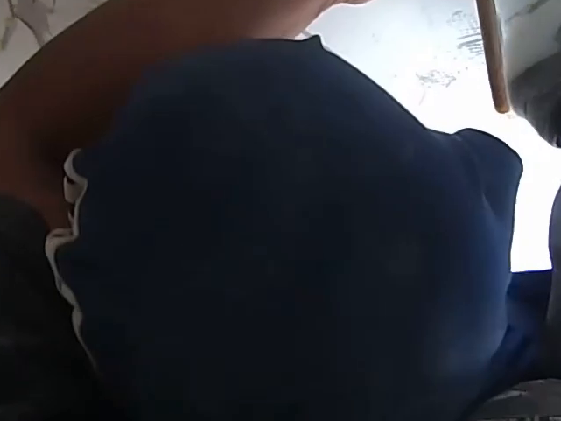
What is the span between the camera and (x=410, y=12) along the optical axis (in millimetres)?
525

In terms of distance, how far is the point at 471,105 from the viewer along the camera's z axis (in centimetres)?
62.0

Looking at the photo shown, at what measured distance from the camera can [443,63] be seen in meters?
0.578

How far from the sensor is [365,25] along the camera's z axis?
541 mm

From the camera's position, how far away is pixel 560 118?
0.550 metres
